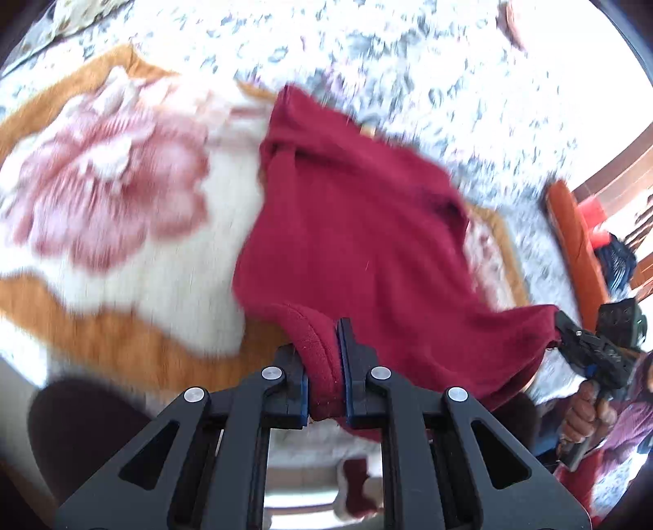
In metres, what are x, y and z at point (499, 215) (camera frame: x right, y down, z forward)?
(0.477, -0.141, 0.554)

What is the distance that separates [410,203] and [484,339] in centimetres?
22.5

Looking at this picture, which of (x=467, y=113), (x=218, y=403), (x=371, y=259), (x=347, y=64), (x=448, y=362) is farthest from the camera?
(x=467, y=113)

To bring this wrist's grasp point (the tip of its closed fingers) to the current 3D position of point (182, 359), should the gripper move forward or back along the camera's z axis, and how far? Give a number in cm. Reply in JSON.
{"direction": "forward", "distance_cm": 2.6}

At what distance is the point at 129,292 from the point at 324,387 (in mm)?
167

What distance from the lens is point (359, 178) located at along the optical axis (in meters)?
0.322

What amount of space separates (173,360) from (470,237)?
52.6 cm

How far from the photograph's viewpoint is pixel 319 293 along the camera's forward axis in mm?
215

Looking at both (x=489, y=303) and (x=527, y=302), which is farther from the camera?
(x=527, y=302)

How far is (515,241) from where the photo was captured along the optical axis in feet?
1.676

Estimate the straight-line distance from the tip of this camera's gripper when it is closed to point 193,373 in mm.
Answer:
110

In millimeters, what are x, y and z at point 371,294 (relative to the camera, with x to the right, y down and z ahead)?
(46, 26, 241)

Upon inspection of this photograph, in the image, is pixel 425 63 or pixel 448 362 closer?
pixel 448 362

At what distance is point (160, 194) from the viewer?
0.630ft

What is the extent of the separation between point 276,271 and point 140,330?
4.72 inches

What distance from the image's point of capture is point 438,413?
6.3cm

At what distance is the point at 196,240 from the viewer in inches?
7.67

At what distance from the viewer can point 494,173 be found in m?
0.512

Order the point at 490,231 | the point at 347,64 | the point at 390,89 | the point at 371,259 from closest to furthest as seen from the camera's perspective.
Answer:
the point at 371,259 → the point at 347,64 → the point at 390,89 → the point at 490,231

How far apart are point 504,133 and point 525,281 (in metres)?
0.378

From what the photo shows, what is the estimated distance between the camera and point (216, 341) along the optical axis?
0.175m

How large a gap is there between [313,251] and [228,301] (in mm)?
91

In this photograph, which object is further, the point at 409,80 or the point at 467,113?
the point at 467,113

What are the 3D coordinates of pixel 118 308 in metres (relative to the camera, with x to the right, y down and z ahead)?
(-0.153, 0.031, 0.141)

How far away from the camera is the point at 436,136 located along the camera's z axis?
1.494 feet

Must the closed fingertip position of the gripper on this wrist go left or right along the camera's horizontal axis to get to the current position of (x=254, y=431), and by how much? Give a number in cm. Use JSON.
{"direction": "left", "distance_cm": 1.7}

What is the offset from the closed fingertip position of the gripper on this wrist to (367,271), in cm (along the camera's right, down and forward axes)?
(4.4, -3.0, 12.2)
